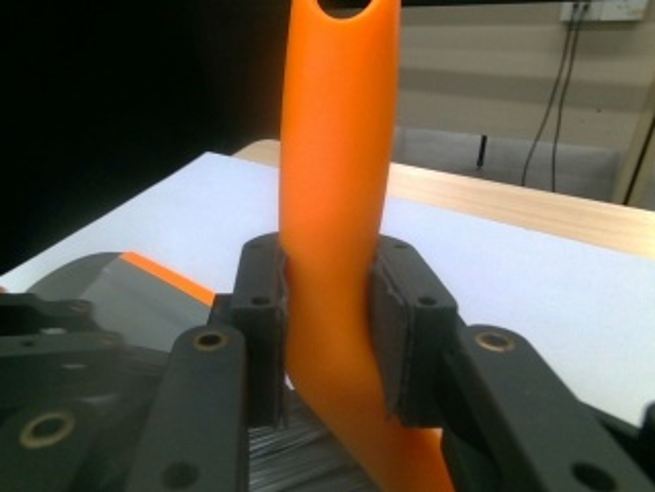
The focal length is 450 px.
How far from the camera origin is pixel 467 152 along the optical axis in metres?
1.829

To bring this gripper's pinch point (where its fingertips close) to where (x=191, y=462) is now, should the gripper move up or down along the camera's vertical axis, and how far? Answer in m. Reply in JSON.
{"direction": "down", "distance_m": 0.016}

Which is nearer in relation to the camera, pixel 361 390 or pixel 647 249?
pixel 361 390

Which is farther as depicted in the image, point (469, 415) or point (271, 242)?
point (271, 242)

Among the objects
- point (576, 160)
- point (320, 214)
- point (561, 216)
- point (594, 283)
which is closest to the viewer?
point (320, 214)

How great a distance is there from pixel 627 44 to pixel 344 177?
1369 mm

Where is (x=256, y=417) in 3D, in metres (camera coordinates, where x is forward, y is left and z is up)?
(0.077, 0.013, -0.030)

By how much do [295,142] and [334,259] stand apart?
0.025 metres

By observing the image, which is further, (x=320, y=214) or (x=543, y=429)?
(x=320, y=214)

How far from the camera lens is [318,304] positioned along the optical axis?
0.094 metres

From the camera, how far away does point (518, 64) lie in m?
1.269

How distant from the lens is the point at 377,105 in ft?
0.284

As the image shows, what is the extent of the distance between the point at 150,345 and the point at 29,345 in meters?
0.196

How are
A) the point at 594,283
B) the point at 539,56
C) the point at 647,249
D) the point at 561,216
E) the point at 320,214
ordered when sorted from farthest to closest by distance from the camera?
the point at 539,56, the point at 561,216, the point at 647,249, the point at 594,283, the point at 320,214

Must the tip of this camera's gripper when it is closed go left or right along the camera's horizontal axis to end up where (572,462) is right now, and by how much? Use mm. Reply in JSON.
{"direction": "right", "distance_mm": 28}

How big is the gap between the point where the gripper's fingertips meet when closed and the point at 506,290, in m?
0.256

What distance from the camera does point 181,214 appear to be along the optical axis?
1.521 feet

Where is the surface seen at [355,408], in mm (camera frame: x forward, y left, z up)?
(94, -6, -34)

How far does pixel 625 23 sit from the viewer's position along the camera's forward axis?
1128 millimetres

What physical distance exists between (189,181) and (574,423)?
0.516 meters

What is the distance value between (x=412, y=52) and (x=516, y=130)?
38.9 cm

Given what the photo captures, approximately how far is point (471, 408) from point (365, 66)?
6.1 cm

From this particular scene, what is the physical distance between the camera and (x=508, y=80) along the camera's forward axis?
1.301 metres

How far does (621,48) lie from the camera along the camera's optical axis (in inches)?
45.55

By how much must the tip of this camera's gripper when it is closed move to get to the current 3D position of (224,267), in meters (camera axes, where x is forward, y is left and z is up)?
(0.272, 0.089, -0.013)

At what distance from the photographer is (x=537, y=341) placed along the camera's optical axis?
0.294m

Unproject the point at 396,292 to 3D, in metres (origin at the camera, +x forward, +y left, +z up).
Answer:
(0.083, -0.012, -0.008)
